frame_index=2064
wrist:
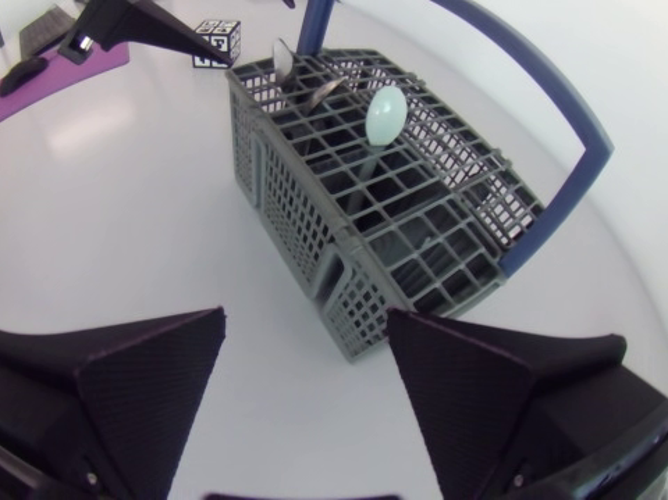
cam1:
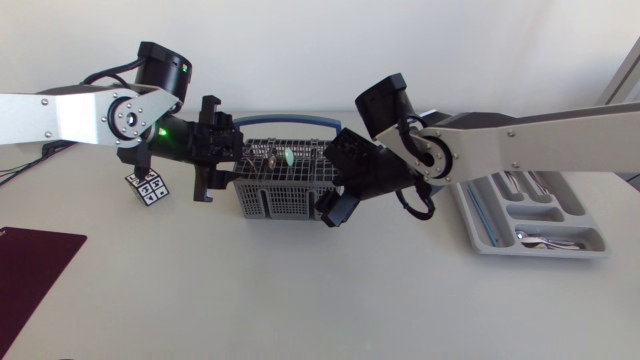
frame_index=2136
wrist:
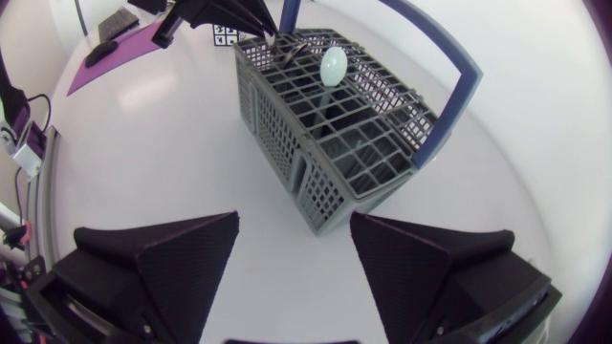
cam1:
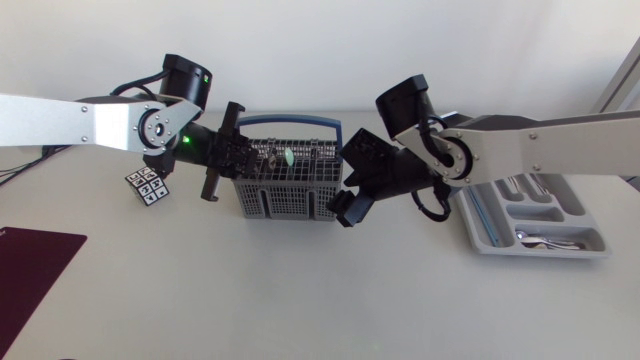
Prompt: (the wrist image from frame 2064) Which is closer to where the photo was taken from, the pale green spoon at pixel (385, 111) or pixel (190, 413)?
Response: Pixel (190, 413)

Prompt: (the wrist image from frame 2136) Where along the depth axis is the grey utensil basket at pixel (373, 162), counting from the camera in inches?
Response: 6.0 inches

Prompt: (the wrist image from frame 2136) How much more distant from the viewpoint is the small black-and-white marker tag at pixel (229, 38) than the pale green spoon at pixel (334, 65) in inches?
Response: 9.4 inches

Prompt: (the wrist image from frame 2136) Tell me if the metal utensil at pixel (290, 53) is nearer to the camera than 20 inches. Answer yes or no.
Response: Yes

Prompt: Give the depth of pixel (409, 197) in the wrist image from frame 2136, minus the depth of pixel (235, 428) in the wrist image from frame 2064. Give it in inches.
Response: 3.2 inches

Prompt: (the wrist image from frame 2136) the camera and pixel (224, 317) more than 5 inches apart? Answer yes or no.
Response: Yes

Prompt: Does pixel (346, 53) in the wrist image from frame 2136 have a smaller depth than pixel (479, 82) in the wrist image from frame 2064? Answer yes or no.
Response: Yes

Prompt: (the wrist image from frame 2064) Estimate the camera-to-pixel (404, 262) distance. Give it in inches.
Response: 5.7 inches

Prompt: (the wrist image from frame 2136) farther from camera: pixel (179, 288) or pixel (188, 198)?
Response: Pixel (188, 198)

